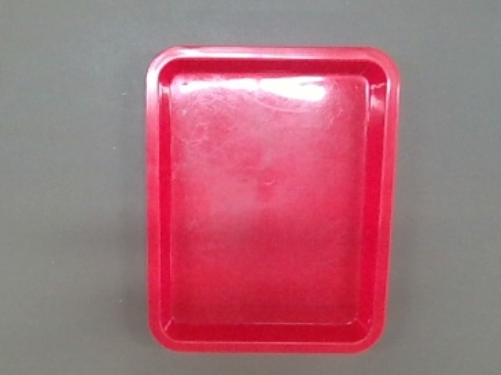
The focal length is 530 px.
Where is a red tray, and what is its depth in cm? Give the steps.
Location: (272, 140)
Edges: (270, 350), (273, 48)
Size in the image = √((273 − 270)² + (350 − 48)²) = 302 px
Real size ≈ 32.7 cm
Depth = focal length × real size / size in the image = 530 × 32.7 / 302 = 57.4 cm
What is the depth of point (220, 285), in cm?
61.4
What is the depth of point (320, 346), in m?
0.594
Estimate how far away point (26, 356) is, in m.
0.634
